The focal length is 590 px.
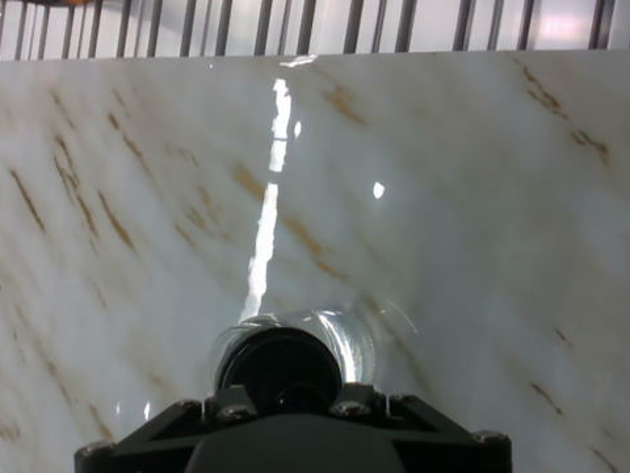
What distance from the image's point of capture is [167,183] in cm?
50.4

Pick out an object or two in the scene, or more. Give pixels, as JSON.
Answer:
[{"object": "lid", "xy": [278, 365]}]

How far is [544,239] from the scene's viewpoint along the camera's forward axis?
0.347 meters

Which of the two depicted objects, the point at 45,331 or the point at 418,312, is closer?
the point at 418,312

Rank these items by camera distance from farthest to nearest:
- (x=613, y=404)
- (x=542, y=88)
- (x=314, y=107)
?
1. (x=314, y=107)
2. (x=542, y=88)
3. (x=613, y=404)

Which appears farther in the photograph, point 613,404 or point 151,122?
point 151,122

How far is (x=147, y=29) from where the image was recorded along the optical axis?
0.524m

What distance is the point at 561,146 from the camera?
344 millimetres

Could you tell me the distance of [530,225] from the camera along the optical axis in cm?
35.1

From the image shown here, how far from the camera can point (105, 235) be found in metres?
0.540

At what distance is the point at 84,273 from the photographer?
0.553m

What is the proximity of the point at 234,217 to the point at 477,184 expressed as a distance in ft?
0.626

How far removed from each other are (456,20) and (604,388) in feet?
0.778

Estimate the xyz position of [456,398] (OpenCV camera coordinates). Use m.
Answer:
(0.087, 0.100, 0.371)

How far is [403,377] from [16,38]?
1.768 ft

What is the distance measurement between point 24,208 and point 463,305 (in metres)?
0.461

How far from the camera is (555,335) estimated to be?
1.124ft

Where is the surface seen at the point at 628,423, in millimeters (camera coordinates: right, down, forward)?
(167, 100, 323)
